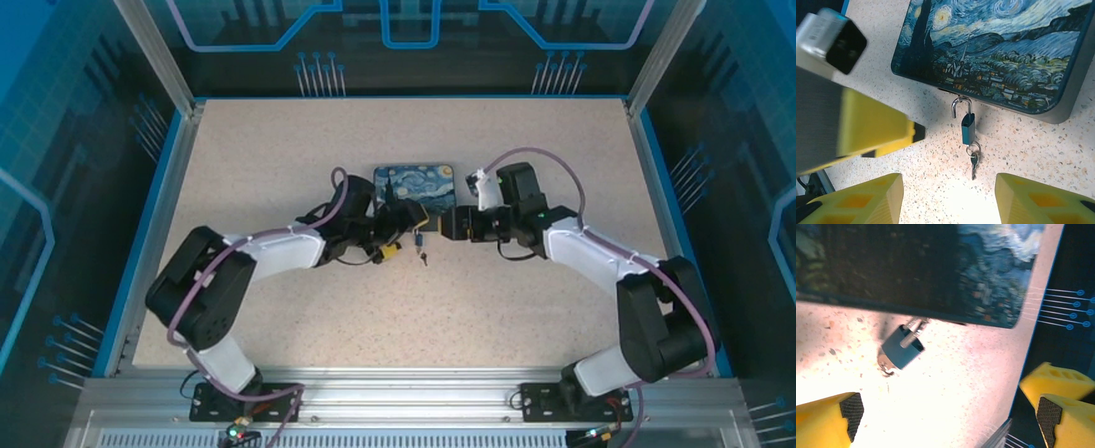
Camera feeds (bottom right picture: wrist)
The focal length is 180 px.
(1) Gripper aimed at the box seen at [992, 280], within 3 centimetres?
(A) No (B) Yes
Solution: (A) No
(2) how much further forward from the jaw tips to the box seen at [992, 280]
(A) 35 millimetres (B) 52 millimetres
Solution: (A) 35 millimetres
